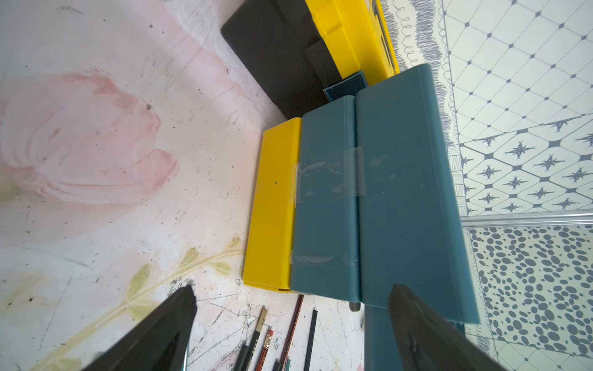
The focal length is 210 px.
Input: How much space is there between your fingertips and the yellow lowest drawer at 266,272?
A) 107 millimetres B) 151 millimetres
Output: B
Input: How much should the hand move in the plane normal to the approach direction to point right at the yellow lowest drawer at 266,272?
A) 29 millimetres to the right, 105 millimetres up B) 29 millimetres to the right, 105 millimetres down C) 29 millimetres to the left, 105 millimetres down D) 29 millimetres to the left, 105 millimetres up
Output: C
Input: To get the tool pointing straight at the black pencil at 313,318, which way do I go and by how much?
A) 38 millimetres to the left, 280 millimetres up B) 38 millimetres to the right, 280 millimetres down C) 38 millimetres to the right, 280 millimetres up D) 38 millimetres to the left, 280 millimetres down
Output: B
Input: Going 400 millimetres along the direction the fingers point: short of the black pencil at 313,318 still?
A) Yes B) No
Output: B
